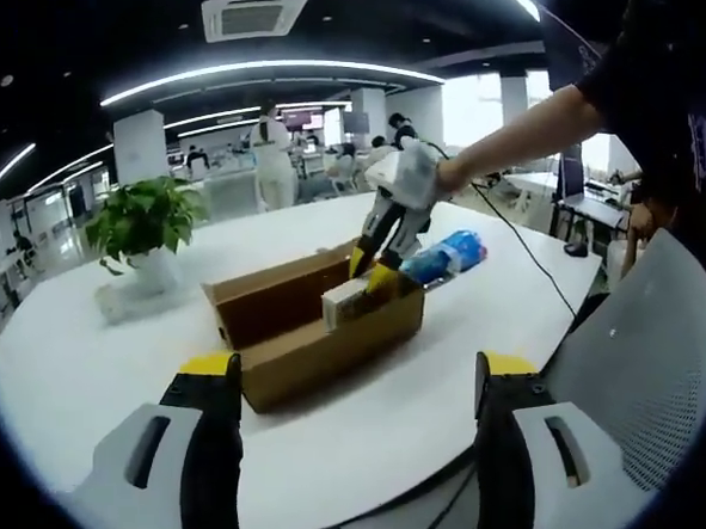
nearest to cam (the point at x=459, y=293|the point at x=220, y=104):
the point at x=459, y=293
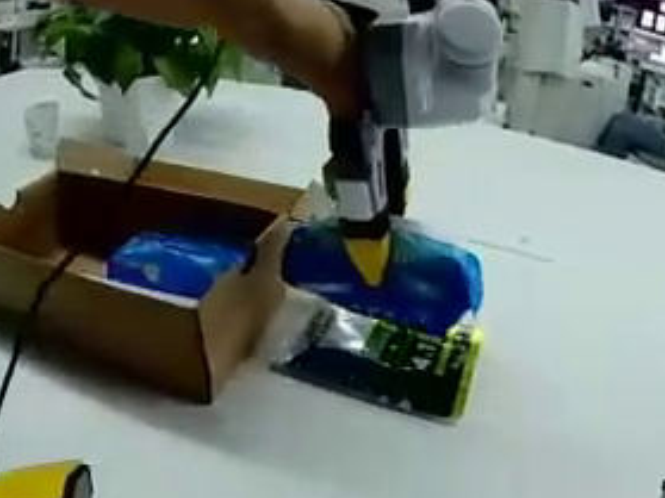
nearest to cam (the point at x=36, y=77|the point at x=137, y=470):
the point at x=137, y=470
